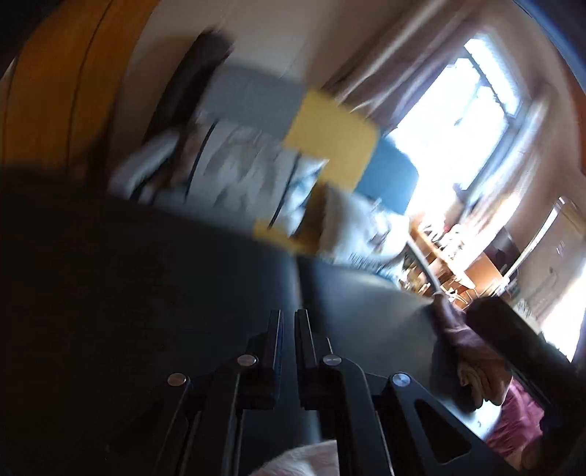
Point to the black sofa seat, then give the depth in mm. <147, 275>, 307mm
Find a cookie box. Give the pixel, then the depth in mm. The camera can't see the cookie box from here.
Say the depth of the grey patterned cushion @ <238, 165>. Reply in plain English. Close to 761mm.
